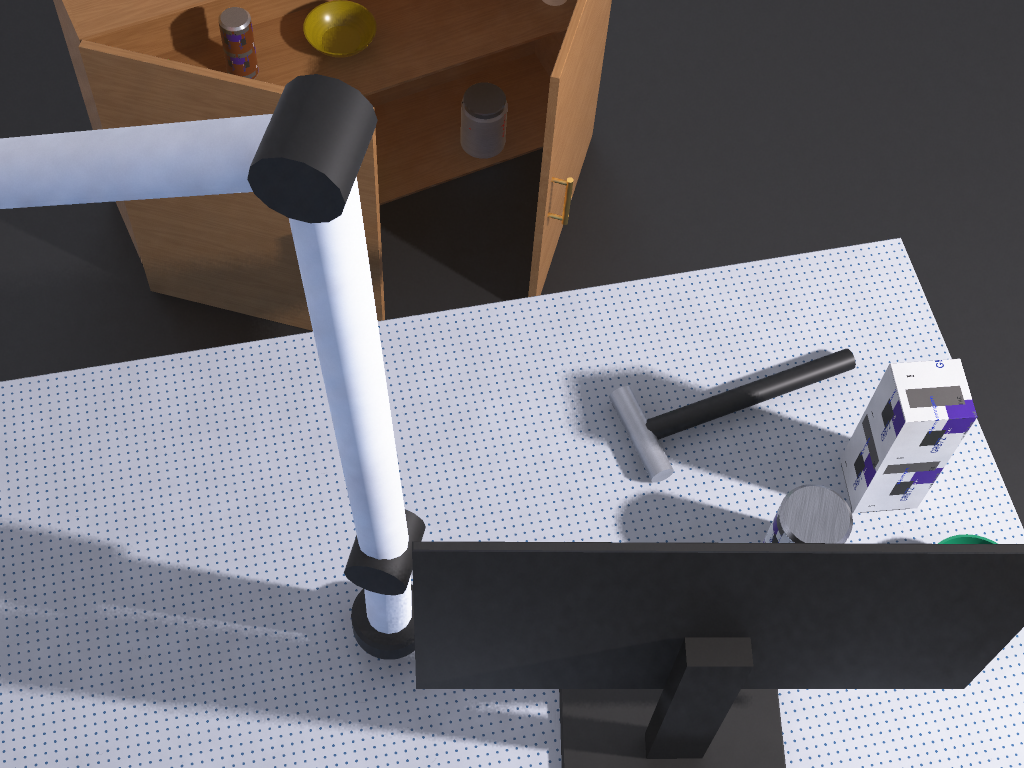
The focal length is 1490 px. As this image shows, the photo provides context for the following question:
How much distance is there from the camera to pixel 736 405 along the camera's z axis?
165.0 cm

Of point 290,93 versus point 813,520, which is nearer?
point 290,93

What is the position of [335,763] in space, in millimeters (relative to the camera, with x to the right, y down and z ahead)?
(-172, 369, 1453)

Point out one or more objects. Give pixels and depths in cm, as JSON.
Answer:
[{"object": "hammer", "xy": [714, 407], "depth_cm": 164.3}]

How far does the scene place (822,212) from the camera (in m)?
2.88

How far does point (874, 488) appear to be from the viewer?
156.1 cm

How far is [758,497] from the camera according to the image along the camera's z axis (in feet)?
5.31

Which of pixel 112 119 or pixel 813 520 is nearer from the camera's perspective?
pixel 813 520

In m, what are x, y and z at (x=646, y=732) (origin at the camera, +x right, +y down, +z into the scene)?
(0.131, 0.340, 1.460)

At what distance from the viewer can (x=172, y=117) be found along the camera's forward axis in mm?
2250

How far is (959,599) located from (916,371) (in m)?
0.34

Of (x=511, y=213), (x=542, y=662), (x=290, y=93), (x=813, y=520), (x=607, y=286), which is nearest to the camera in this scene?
(x=290, y=93)

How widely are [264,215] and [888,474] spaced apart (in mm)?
1234

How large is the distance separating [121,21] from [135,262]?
2.137 ft

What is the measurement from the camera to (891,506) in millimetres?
1607

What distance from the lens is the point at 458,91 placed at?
298.0 centimetres

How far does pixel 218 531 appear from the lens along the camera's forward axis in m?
1.57

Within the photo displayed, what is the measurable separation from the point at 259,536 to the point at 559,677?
404 millimetres
